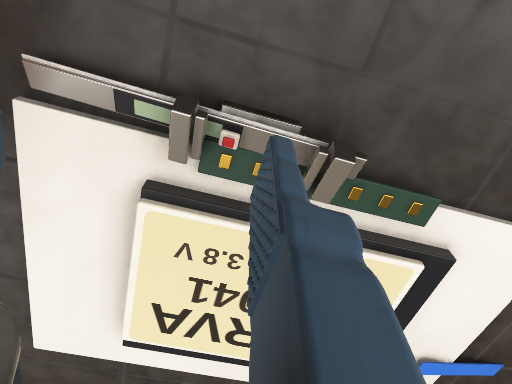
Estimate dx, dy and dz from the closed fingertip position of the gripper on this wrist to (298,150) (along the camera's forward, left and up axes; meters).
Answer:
(0.169, -0.039, 0.028)

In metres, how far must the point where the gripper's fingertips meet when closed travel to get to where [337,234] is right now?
0.069

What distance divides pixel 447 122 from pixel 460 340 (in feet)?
1.115

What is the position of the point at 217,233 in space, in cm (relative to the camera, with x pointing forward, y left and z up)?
(34.5, 4.0, -4.3)

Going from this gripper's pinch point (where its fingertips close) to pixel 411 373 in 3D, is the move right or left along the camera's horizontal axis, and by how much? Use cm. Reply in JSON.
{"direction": "right", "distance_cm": 2.4}

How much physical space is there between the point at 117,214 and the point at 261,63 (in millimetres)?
225

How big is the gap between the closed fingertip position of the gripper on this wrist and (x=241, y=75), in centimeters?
19.4

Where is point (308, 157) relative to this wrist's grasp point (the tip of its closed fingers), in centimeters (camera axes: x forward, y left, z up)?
(17.4, -4.9, 2.2)

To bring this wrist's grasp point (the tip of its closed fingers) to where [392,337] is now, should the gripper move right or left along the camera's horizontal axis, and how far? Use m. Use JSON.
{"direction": "right", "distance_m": 0.023}

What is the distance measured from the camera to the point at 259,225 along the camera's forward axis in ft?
0.354

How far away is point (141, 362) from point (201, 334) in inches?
6.07

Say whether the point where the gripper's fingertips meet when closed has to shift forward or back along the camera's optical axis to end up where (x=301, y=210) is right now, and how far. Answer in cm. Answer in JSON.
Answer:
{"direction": "back", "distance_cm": 5.9}

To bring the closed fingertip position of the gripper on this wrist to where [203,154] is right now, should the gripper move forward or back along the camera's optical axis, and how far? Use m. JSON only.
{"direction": "forward", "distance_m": 0.183}

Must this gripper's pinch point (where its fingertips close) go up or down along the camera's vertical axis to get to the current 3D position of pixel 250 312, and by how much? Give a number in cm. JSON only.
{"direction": "down", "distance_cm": 4.5}

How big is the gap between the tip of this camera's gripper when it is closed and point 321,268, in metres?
0.082

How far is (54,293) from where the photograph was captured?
0.433 metres

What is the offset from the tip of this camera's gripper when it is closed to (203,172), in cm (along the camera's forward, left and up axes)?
(19.3, 5.4, 0.9)

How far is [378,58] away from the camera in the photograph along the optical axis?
304mm

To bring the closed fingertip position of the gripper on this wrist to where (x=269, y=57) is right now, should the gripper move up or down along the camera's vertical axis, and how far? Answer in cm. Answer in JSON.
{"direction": "up", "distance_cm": 11.2}

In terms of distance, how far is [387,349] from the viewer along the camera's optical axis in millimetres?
55
